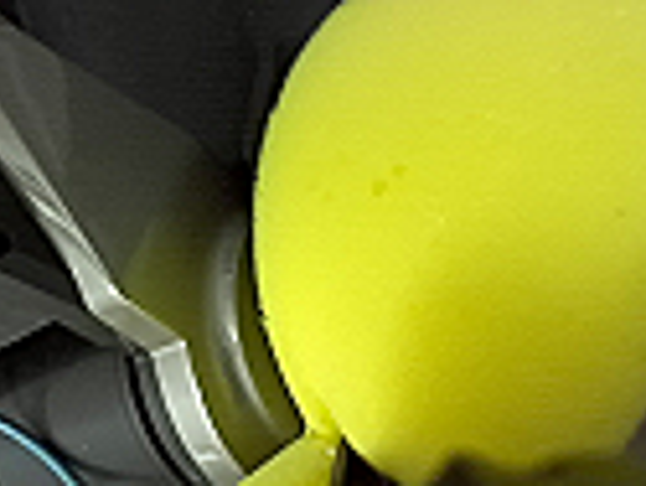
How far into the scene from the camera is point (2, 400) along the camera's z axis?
176 millimetres

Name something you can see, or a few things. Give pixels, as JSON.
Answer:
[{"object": "bright yellow sponge", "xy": [503, 235]}]

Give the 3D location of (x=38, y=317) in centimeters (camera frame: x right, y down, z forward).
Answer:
(-8.5, 2.2, 13.3)

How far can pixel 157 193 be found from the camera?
0.473 feet

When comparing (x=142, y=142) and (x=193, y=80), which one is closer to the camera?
(x=142, y=142)

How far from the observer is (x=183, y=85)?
0.277 m

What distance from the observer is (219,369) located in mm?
138

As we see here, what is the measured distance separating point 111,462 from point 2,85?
12.6cm

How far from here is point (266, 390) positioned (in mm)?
141

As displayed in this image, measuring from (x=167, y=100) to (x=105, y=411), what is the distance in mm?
202

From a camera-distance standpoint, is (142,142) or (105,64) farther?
(105,64)

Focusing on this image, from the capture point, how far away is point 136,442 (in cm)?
14.5

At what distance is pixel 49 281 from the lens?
0.409 feet

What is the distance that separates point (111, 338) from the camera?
137 mm

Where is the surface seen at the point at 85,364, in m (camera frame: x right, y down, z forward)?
(-0.083, 0.043, 0.156)

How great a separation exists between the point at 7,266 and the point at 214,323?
5.8cm
